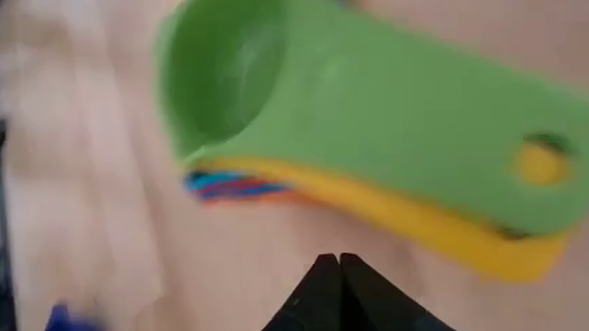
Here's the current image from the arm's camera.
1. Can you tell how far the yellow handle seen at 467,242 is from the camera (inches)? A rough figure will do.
~4 in
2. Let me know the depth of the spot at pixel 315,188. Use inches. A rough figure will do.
~5 in
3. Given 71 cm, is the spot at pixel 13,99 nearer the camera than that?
Yes
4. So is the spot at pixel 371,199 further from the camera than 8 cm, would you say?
Yes
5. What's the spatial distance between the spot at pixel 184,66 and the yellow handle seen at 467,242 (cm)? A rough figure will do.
~11 cm
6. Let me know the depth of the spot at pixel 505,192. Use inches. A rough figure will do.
~4 in
